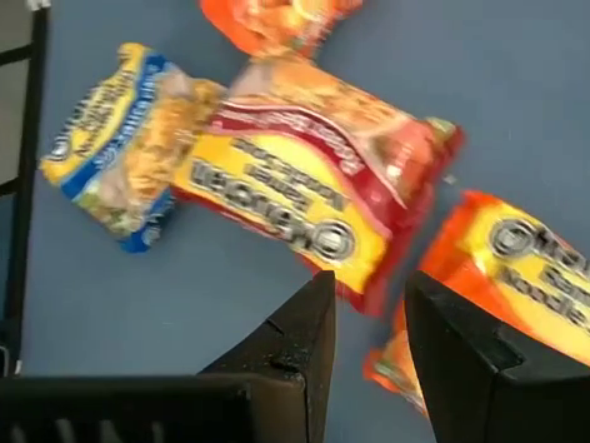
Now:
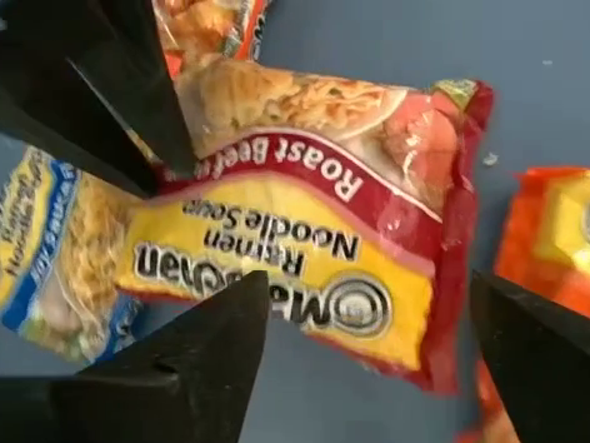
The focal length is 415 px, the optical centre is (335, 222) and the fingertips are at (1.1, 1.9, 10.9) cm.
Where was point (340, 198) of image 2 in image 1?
[345, 172]
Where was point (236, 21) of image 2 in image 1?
[306, 27]
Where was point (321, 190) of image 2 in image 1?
[334, 163]
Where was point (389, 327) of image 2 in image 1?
[349, 262]
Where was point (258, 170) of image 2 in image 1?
[295, 135]
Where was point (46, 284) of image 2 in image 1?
[108, 170]
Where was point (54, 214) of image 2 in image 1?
[128, 121]
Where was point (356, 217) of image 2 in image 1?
[351, 186]
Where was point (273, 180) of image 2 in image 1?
[303, 145]
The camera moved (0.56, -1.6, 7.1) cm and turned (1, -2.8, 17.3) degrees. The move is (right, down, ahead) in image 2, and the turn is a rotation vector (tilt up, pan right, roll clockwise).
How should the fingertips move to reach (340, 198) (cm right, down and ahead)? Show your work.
Match in image 1: (345, 172)
Lens distortion: small
Without the rotation = (345, 172) rotated by (-1, 2.8, -17.3) degrees = (351, 175)
Shift in y = 175 - 198 = -23 px
Pixels from centre = 175 - 222 = -47 px
Depth = (focal length × move down - pixels from centre × move ahead) / shift = (415 × (-1.6) - (-47) × 7.1) / (-23) = (-664 - (-333.7)) / (-23) = -330.3 / (-23) = 14.4 cm
Right of the camera = (x - centre x) × depth / focal length = (340 - 335) × 14.4 / 415 = 0.2 cm
Down from the camera = (y - centre y) × depth / focal length = (198 - 222) × 14.4 / 415 = -0.8 cm
From the fingertips = (right, down, depth) - fingertips = (0.2, -0.8, 14.4) - (1.1, 1.9, 10.9) = (-0.9, -2.7, 3.5) cm
If I closed now, would that point be between the fingertips? no
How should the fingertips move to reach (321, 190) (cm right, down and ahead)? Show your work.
Match in image 1: (334, 163)
Lens distortion: small
Without the rotation = (334, 163) rotated by (-1, 2.8, -17.3) degrees = (338, 170)
Shift in y = 170 - 190 = -20 px
Pixels from centre = 170 - 222 = -52 px
Depth = (focal length × move down - pixels from centre × move ahead) / shift = (415 × (-1.6) - (-52) × 7.1) / (-20) = (-664 - (-369.2)) / (-20) = -294.8 / (-20) = 14.7 cm
Right of the camera = (x - centre x) × depth / focal length = (321 - 335) × 14.7 / 415 = -0.5 cm
Down from the camera = (y - centre y) × depth / focal length = (190 - 222) × 14.7 / 415 = -1.1 cm
From the fingertips = (right, down, depth) - fingertips = (-0.5, -1.1, 14.7) - (1.1, 1.9, 10.9) = (-1.6, -3.0, 3.8) cm
If I closed now, would that point be between the fingertips? no
